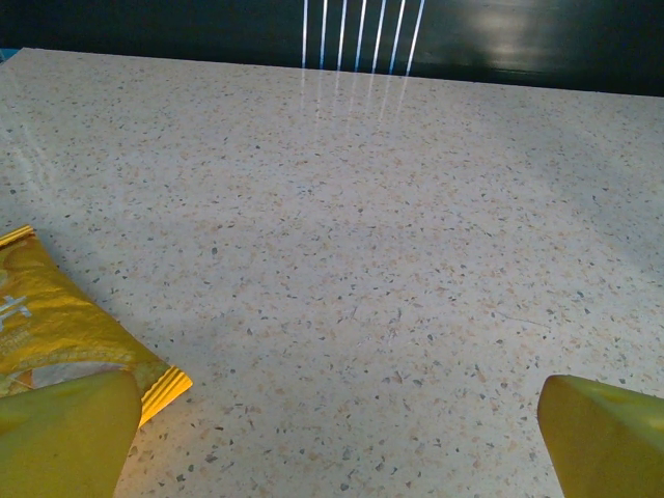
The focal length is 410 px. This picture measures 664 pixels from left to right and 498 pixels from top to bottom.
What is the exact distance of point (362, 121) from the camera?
340mm

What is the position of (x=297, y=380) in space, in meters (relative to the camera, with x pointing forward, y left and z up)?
(0.182, 0.016, -0.060)

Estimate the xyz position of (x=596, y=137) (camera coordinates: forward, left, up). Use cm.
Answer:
(35.8, -23.7, 9.9)

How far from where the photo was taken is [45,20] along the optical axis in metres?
0.38

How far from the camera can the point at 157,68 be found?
0.38 m

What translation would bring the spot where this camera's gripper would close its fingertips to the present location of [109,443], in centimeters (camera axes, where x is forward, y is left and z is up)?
(-1.1, 4.7, -0.6)

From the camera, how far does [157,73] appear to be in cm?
37.0

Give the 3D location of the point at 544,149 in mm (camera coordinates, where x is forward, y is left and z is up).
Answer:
(335, -177, 82)

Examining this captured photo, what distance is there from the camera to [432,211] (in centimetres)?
27.0

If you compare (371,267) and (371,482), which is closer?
(371,482)

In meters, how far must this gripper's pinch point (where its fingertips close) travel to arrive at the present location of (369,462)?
0.09

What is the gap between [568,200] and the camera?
29.1 cm

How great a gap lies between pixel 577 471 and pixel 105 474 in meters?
0.10

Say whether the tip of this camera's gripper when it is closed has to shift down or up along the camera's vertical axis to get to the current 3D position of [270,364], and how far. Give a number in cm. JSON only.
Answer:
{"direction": "down", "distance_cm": 1.9}

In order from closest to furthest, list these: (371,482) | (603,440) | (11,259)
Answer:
(603,440), (371,482), (11,259)

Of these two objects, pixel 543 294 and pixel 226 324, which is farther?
pixel 543 294

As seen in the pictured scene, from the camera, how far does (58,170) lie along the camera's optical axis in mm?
265

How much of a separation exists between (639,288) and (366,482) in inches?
7.88

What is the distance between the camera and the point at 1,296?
0.17 m

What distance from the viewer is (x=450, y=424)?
175 millimetres

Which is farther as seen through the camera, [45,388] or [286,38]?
[286,38]

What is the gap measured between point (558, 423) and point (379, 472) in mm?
93

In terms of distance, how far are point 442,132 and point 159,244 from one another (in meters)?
0.24

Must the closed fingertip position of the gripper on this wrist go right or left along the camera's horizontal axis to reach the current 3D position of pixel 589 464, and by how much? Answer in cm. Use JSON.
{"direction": "right", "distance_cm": 4.9}

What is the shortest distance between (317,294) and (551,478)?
0.13 meters

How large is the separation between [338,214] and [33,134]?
0.758 feet

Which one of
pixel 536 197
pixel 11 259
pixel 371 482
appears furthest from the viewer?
pixel 536 197
